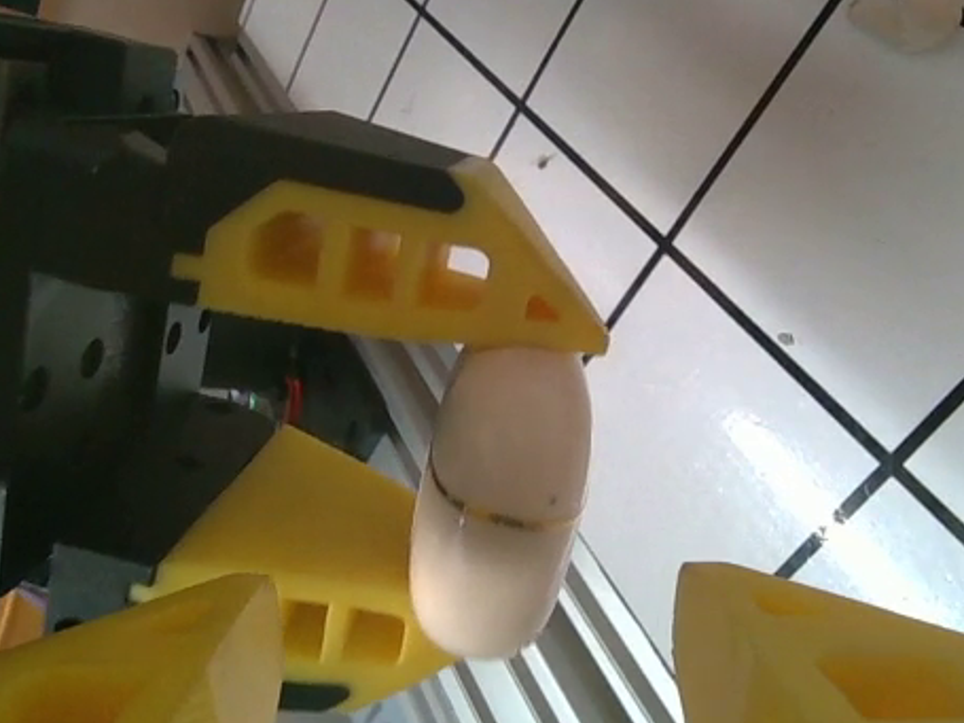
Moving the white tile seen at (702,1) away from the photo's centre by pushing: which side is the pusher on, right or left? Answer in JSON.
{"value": "left"}

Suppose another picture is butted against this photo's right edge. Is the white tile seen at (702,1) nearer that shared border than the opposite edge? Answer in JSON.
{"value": "yes"}

